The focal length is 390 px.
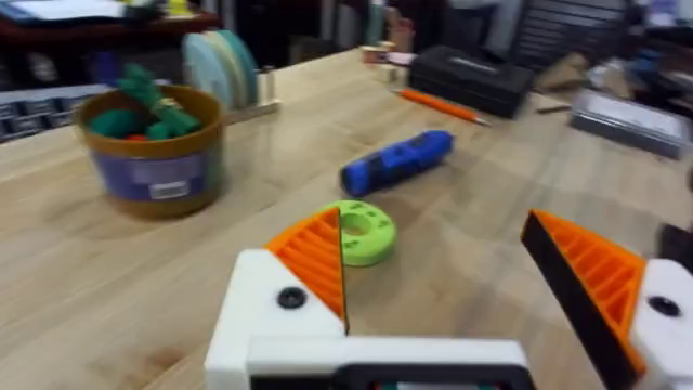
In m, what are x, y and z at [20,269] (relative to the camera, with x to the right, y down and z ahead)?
(-0.284, 0.062, 0.346)

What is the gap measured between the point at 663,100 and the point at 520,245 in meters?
1.187

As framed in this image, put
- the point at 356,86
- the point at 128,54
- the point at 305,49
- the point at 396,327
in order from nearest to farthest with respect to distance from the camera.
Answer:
the point at 396,327 < the point at 356,86 < the point at 128,54 < the point at 305,49

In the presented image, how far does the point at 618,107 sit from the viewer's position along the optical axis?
0.808 m

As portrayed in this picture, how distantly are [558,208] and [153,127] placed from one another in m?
0.514

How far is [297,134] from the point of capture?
60.4cm

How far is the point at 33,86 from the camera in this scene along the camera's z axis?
4.208 ft

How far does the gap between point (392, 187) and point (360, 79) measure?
0.399 m

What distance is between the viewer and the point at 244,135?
22.90 inches

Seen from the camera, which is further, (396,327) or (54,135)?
(54,135)

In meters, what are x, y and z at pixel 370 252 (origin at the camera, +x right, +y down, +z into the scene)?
(0.027, 0.053, 0.387)

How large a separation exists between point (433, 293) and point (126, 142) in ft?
1.032

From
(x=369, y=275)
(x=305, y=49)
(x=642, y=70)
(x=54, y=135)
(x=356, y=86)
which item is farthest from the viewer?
(x=305, y=49)

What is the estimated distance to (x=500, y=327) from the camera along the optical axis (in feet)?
1.171

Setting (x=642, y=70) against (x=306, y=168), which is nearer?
(x=306, y=168)

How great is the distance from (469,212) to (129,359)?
38.8 cm

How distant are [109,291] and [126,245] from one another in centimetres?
5.7

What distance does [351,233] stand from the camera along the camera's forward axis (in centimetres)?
42.9

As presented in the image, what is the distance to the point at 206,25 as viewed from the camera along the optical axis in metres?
1.489

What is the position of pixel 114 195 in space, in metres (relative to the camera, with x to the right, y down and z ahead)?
(-0.232, -0.003, 0.399)

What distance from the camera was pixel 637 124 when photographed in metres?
0.743

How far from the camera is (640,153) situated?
704 mm

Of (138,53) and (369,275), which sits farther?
(138,53)
